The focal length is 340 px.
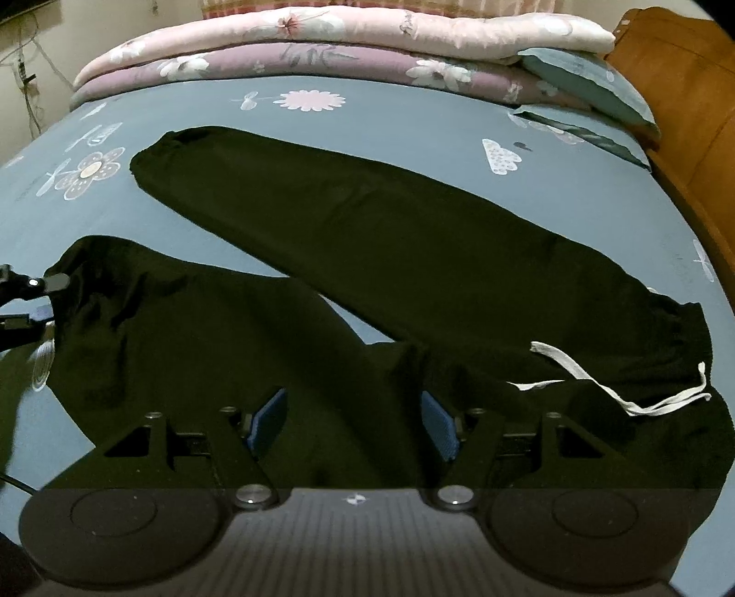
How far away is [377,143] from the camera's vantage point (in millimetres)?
497

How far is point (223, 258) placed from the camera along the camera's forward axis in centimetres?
33.5

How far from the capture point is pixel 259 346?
0.877ft

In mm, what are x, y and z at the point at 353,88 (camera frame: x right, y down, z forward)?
(-15, -541, 684)

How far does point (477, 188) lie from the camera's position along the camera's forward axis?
43.7 cm

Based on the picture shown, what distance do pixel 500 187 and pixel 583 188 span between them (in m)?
0.20

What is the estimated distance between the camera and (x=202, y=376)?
0.25 meters

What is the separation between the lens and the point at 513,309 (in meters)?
0.31

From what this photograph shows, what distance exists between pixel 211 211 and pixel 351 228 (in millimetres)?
170

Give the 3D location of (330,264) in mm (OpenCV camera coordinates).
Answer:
(-28, -51, 329)

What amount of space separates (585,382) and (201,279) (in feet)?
1.14

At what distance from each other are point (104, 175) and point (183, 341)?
0.45 metres

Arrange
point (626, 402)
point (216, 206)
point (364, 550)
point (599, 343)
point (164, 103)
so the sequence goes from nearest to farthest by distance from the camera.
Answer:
point (364, 550), point (626, 402), point (599, 343), point (216, 206), point (164, 103)

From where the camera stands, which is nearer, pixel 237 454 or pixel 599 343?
pixel 237 454

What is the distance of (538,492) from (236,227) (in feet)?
1.21

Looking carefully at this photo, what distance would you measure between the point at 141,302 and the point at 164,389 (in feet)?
0.34

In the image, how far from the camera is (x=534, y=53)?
56.0 centimetres

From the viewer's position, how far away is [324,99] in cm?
62.3

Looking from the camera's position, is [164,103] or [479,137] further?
[164,103]

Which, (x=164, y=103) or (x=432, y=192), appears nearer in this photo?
(x=432, y=192)

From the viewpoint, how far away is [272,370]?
0.26 metres

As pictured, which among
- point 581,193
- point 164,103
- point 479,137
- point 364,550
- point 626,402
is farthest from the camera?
point 164,103

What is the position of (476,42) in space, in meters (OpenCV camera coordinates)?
(0.290, -0.683, 0.609)
